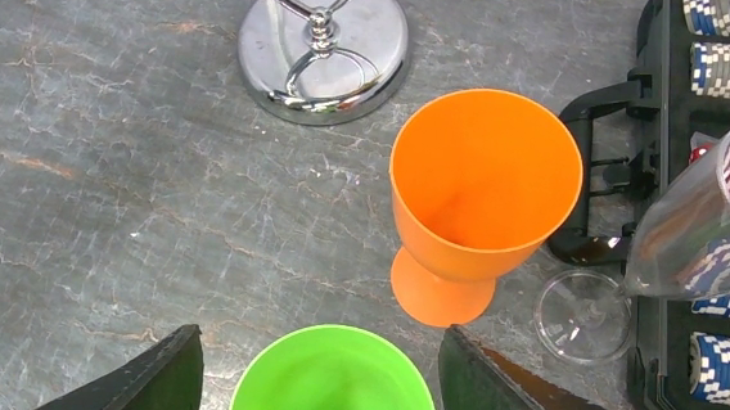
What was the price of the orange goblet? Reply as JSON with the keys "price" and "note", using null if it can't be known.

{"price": null, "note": "The photo doesn't show what the goblet cost, so I can't tell."}

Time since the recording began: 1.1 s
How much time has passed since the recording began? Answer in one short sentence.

1.1 s have passed since the recording began.

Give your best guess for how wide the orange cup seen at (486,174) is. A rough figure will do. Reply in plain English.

Just about 8 cm.

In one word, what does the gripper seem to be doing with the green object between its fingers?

Grasping

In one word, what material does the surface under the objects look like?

Stone

